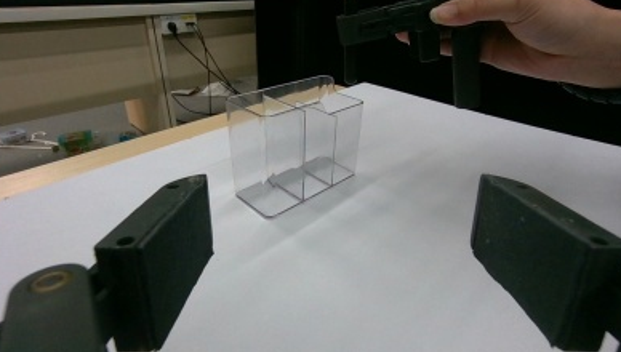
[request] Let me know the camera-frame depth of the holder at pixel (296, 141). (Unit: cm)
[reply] The holder at pixel (296, 141) sits 30.4 centimetres from the camera.
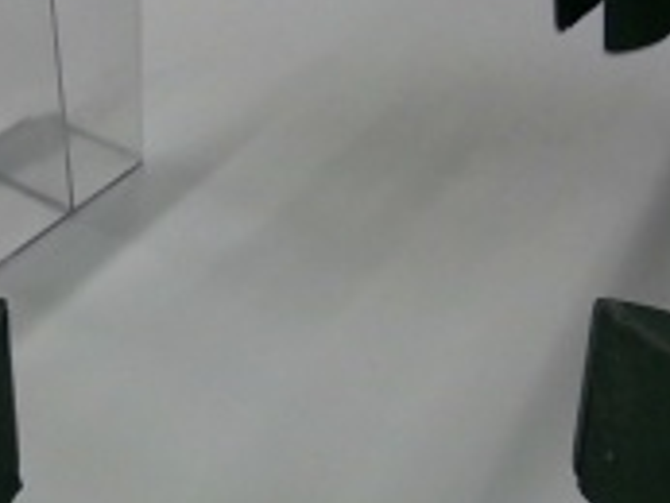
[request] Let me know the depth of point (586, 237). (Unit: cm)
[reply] Point (586, 237) sits 31.3 centimetres from the camera.
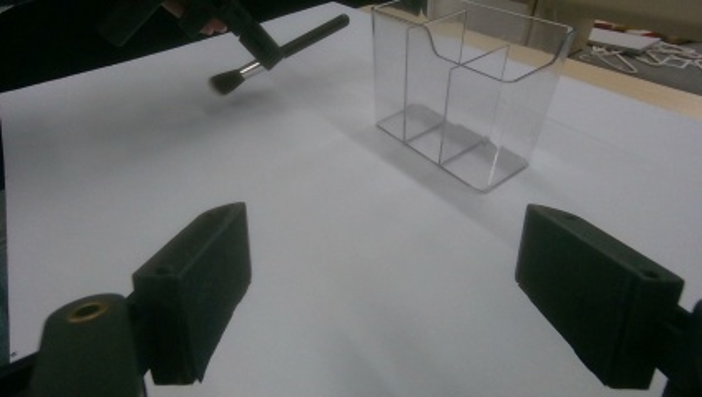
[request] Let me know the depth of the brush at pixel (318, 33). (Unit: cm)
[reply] The brush at pixel (318, 33) sits 36.9 centimetres from the camera.
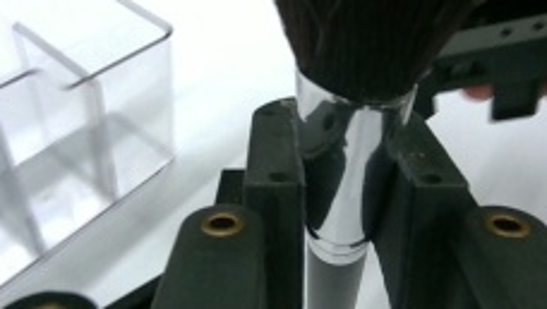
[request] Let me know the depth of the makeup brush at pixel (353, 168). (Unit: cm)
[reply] The makeup brush at pixel (353, 168) sits 8.2 centimetres from the camera.
